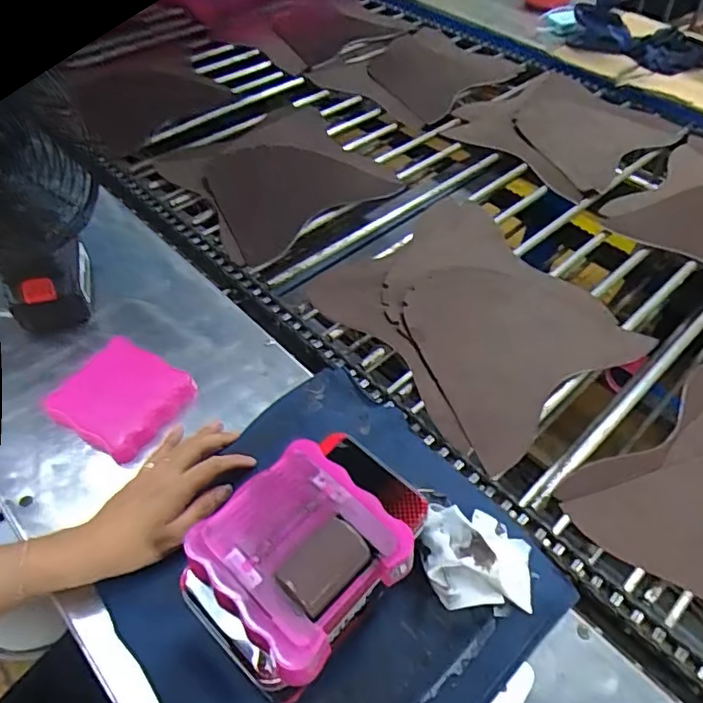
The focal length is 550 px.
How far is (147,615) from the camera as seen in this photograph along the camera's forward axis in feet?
1.353

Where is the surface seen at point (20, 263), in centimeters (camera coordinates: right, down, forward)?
(-33.4, -8.9, 55.9)

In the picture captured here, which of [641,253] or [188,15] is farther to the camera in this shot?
[188,15]

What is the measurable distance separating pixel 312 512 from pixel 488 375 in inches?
12.23

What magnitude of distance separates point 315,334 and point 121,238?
0.290 metres

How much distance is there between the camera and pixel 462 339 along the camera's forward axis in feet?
2.061

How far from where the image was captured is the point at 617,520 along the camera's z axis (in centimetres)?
50.4

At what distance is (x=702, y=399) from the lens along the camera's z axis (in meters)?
0.595

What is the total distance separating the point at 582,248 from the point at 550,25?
617 mm

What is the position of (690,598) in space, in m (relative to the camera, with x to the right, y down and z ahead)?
(0.283, 0.207, 0.462)

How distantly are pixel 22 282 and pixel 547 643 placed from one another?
58.8 cm

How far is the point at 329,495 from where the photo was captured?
35.8cm

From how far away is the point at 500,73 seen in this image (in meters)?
1.075

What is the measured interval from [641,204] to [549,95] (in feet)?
1.105

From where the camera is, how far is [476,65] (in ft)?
3.633

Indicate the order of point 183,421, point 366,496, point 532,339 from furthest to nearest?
point 532,339, point 183,421, point 366,496

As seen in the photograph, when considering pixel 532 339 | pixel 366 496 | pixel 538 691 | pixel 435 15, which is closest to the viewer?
pixel 366 496

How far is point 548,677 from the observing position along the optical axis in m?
0.413

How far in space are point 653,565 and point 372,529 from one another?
0.292 metres

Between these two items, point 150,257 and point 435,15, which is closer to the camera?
point 150,257

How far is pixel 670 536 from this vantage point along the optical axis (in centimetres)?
49.3

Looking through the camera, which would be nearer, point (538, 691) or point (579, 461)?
point (538, 691)

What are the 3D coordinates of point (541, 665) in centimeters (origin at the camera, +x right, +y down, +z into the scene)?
(14.4, 23.7, 41.7)
